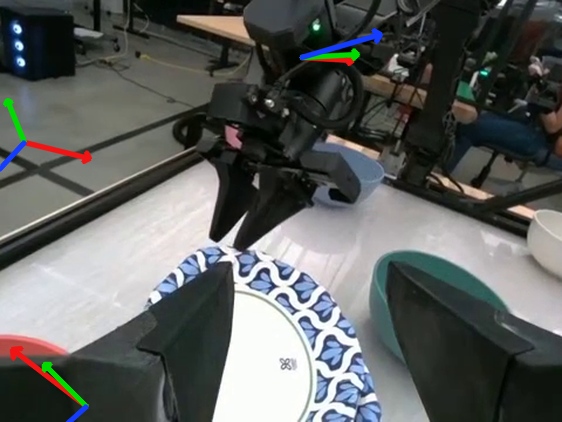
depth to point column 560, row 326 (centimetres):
53.8
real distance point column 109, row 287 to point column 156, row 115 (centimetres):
288.1
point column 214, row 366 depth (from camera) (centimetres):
8.5
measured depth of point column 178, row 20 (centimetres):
205.2
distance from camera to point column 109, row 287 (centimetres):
40.3
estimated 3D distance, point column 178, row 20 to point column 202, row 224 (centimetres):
188.8
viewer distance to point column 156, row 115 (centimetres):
303.2
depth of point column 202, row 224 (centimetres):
55.0
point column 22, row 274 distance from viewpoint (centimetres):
38.5
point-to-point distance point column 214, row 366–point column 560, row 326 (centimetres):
62.6
